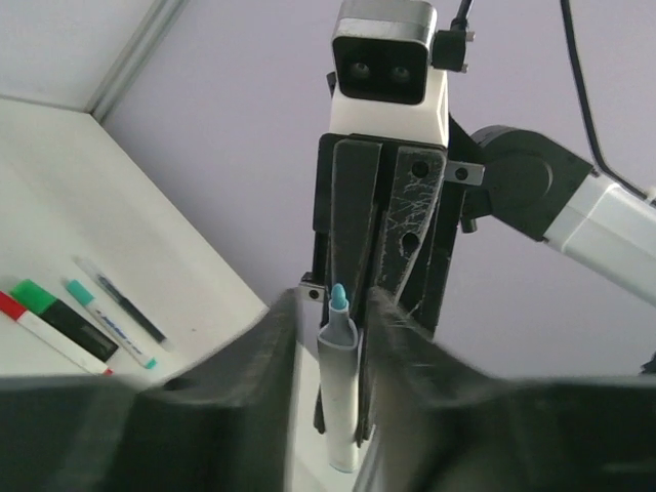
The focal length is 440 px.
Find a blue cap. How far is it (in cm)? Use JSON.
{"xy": [75, 287], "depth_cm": 44.9}
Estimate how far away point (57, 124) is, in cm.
65.0
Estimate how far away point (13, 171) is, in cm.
51.5
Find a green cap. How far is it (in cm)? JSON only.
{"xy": [30, 294], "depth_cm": 39.7}
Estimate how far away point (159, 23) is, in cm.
72.0
